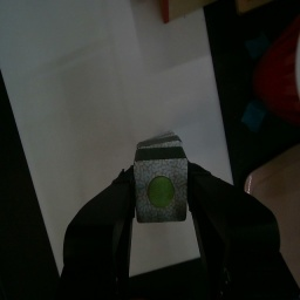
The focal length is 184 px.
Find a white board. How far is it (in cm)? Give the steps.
Position in the image: (94, 106)
Edges: (21, 138), (218, 103)
Size in pixels = √((218 - 21)² + (138 - 103)²) = 200 px
Real size ≈ 28.8 cm
Distance from the camera = focal length · real size / size in pixels = 184 · 28.8 / 200 = 26.5 cm
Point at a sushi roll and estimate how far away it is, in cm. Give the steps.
Position in the image: (163, 194)
Edges: (135, 177), (186, 177)
Size in pixels = 186 - 135 = 51 px
Real size ≈ 3.3 cm
Distance from the camera = focal length · real size / size in pixels = 184 · 3.3 / 51 = 11.9 cm
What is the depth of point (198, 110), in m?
0.25
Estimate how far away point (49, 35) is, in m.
0.25
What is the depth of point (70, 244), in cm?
7.0
